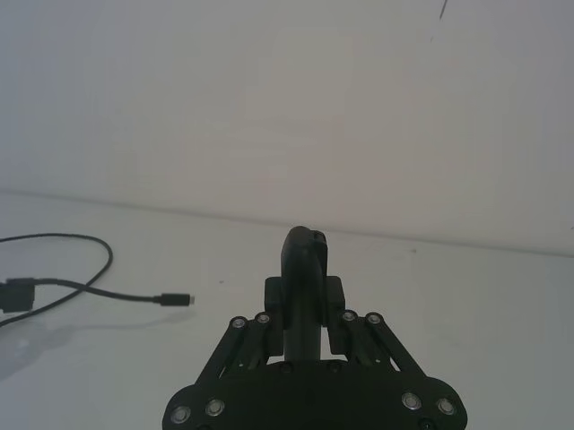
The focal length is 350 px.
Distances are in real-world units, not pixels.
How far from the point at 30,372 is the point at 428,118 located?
1.929 ft

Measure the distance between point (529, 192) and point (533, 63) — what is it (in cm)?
19.8

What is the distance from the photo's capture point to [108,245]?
1.792 ft

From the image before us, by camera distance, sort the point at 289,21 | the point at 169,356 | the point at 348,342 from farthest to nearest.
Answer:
the point at 289,21
the point at 169,356
the point at 348,342

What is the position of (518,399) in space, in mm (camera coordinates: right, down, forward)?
(239, 192, 362)

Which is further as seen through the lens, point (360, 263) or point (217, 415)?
point (360, 263)

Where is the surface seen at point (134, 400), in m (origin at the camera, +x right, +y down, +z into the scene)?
(-0.148, 0.179, 0.336)

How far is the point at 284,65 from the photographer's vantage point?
1.693 feet

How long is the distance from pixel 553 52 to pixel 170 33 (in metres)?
0.532

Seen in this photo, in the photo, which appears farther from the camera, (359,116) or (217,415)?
(359,116)

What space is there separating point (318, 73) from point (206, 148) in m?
0.222

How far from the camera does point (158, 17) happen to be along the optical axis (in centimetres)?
50.8

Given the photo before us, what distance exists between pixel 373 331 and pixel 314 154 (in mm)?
456

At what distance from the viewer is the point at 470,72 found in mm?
489

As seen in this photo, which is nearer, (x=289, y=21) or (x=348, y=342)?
(x=348, y=342)

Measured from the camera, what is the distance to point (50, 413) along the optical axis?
12.68 inches

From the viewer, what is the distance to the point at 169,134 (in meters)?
0.595

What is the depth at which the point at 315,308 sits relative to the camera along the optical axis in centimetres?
16.0

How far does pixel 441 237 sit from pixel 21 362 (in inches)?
24.20

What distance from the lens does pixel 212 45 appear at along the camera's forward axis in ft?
1.694

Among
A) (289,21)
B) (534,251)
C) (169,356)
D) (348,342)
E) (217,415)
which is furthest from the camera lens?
(534,251)

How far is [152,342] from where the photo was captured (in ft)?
1.293

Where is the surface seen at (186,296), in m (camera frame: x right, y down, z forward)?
(-0.128, 0.103, 0.443)
